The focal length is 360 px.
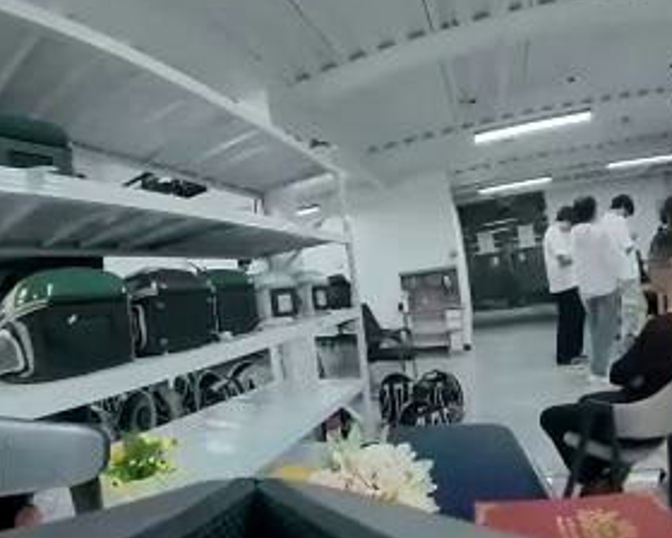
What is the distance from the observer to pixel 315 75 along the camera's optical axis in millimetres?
2921

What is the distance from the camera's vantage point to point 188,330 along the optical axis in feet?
3.191

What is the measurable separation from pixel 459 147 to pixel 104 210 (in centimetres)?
518.1

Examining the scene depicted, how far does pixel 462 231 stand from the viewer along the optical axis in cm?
632.1

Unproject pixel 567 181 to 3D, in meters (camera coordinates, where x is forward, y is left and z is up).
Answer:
(5.943, -3.981, 1.517)

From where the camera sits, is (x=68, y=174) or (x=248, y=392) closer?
(x=68, y=174)

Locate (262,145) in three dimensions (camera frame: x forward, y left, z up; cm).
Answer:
(164.4, 32.6, 58.4)

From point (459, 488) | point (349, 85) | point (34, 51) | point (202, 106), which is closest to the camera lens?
point (459, 488)

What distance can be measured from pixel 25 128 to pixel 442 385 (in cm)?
292.7

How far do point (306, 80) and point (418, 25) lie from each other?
1001mm

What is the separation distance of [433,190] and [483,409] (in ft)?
12.434

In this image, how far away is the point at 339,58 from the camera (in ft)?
9.107

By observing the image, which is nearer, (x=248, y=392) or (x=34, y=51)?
(x=34, y=51)

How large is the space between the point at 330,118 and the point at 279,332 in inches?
122.65

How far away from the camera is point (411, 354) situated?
359.8 centimetres

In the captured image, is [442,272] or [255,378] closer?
[255,378]

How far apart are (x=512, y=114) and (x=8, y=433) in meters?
5.078

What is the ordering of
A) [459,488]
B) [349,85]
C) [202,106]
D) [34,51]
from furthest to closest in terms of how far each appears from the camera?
[349,85]
[202,106]
[34,51]
[459,488]

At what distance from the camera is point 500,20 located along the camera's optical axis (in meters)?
2.394

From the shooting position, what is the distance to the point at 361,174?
5059 millimetres

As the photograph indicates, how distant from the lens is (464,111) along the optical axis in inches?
159.93

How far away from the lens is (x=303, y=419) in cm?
148.5

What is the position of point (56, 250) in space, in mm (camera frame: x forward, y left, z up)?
(1075, 1006, 88)
